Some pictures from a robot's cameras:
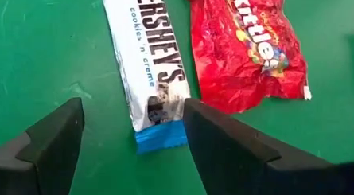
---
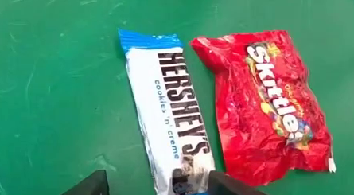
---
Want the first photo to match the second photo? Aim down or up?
up
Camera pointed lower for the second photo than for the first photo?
no
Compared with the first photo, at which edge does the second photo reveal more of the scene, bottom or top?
top
